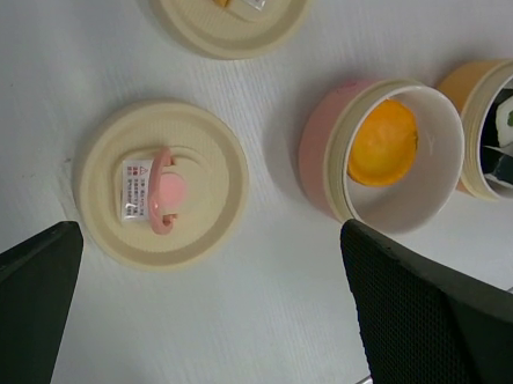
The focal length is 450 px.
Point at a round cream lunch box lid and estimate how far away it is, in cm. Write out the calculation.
Pixel: (204, 147)
Edge pixels: (128, 264), (198, 107)
Size in pixels = √((198 - 128)² + (264 - 107)²) = 172 px
True size ≈ 11.3 cm
Distance = focal length × true size / size in pixels = 450 × 11.3 / 172 = 29.6 cm
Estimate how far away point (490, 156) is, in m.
0.356
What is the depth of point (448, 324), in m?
0.081
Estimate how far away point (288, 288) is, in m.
0.371
